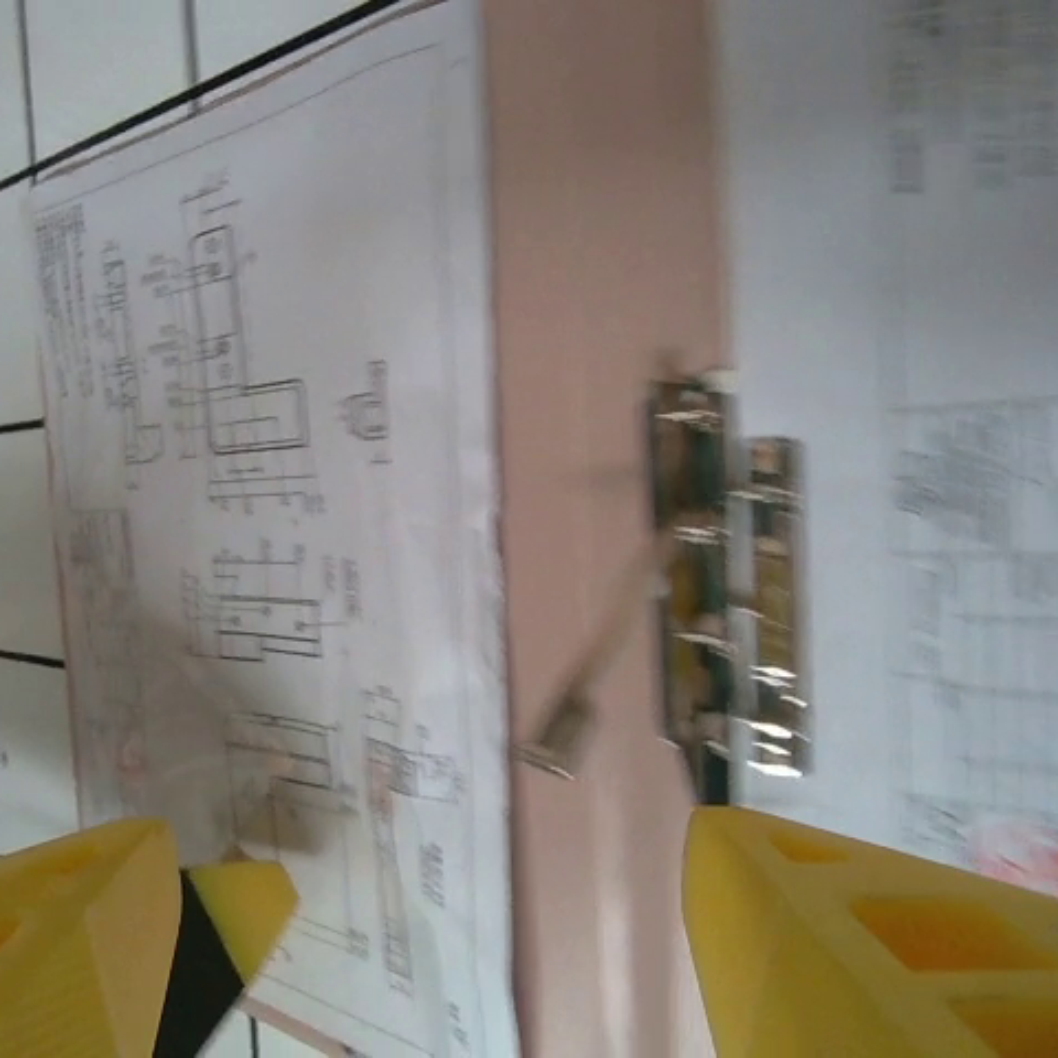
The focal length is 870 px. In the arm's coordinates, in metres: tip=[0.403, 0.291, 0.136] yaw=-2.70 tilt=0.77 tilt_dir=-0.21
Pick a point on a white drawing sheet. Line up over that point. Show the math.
White drawing sheet: pixel (267, 342)
Going straight down, the gripper lands at: (762, 678)
Error right in the image ≈ -0.145 m
Error up in the image ≈ 0.092 m
Image right, in the arm's axes = (cos(yaw), sin(yaw)) = (cos(-2.70), sin(-2.70)) = (-0.904, -0.427)
Image up, in the arm's axes = (-sin(yaw), cos(yaw)) = (0.427, -0.904)
Move = error right × image right + error up × image up = -0.145 × (-0.904, -0.427) + 0.092 × (0.427, -0.904) = (0.170, -0.021) m
Target = tip + move = (0.403, 0.291) + (0.170, -0.021) = (0.573, 0.270) m
Distance to move = √(0.170² + (-0.021)²) = 0.171 m
Lined up before moving (within 0.02 m)? 0.171 ≥ 0.02, so no
